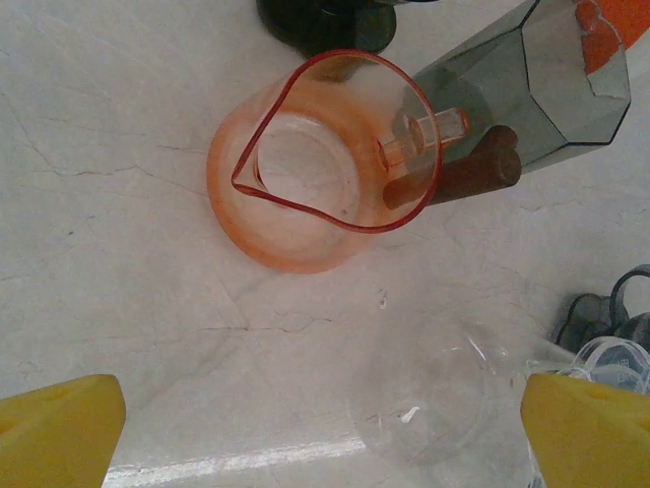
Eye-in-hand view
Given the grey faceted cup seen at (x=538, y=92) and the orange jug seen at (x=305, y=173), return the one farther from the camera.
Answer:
The orange jug.
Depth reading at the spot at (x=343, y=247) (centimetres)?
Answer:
About 24.6 cm.
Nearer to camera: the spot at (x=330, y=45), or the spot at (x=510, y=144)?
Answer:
The spot at (x=510, y=144).
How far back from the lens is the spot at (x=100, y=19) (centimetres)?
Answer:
About 20.2 cm.
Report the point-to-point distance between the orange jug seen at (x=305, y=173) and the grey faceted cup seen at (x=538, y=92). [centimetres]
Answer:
About 12.8 cm.
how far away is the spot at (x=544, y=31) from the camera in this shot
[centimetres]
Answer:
About 19.2 cm.
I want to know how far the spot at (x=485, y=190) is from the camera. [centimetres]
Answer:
About 18.6 cm.
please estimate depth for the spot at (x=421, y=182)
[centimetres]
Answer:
About 18.1 cm.
